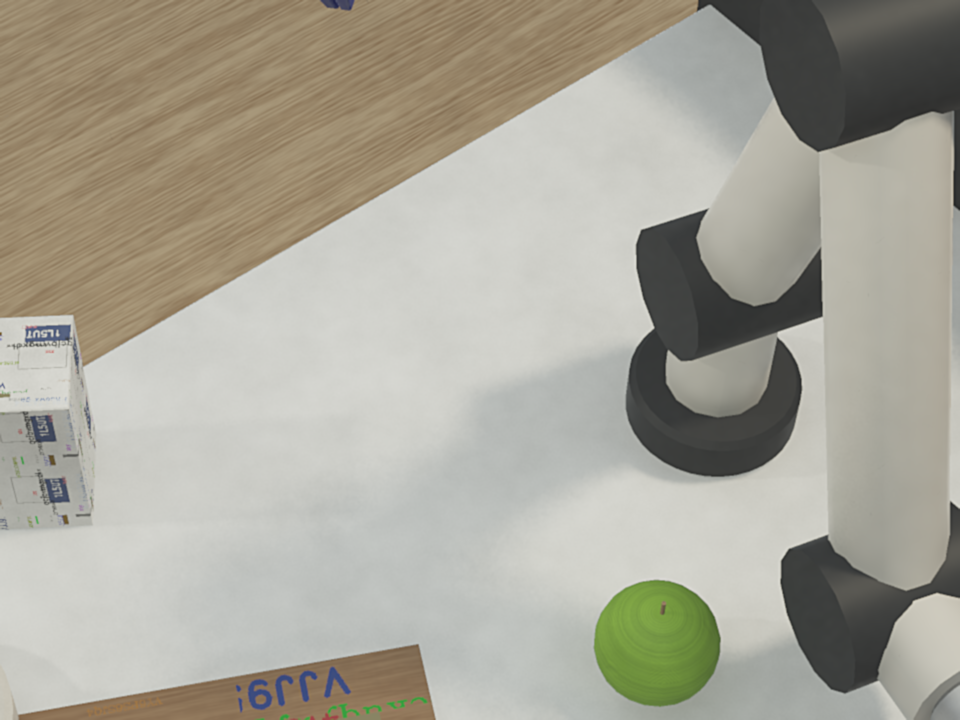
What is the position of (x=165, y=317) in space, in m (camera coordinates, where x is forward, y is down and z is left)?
(2.593, -0.049, 0.362)

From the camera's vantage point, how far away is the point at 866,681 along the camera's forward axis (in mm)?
1149

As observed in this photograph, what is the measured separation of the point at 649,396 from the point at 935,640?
273mm

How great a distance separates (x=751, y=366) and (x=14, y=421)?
1.360ft

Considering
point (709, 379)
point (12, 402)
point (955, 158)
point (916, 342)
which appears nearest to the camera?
point (916, 342)

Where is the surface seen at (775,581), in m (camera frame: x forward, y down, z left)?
(1.297, 0.128, -0.170)

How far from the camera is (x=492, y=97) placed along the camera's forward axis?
2.816m

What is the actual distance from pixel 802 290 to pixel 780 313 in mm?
18

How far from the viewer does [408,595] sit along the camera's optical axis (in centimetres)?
128.5

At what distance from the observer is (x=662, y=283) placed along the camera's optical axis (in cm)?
125.3

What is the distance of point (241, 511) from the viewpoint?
4.321 ft

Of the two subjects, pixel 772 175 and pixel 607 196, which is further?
pixel 607 196

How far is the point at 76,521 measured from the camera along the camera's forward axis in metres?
1.303

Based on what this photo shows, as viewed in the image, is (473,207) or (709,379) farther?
(473,207)

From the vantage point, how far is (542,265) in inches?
56.50

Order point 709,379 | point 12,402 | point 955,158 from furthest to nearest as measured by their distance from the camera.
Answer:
1. point 955,158
2. point 709,379
3. point 12,402

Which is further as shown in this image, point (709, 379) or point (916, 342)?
point (709, 379)

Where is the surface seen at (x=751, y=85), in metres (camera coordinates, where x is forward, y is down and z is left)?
(1.535, -0.187, -0.185)

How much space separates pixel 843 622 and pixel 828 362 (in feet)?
0.444

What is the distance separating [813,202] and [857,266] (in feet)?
0.229

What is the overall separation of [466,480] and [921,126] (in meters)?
0.427

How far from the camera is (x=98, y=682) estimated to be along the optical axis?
4.091 ft

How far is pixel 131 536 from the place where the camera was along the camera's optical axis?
4.281 ft
